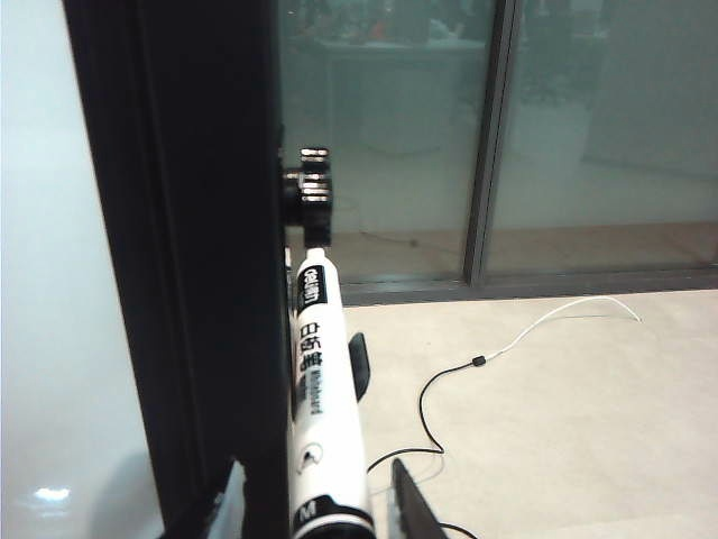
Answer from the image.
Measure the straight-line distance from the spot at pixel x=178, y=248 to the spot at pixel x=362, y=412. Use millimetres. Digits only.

1376

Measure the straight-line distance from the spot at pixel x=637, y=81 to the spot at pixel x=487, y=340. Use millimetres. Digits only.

974

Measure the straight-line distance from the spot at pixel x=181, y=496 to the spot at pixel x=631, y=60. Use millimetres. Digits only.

1879

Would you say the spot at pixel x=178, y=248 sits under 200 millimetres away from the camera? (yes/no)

Yes.

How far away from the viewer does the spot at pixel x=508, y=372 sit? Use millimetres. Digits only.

1578

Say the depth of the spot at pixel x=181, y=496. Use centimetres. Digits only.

13.6

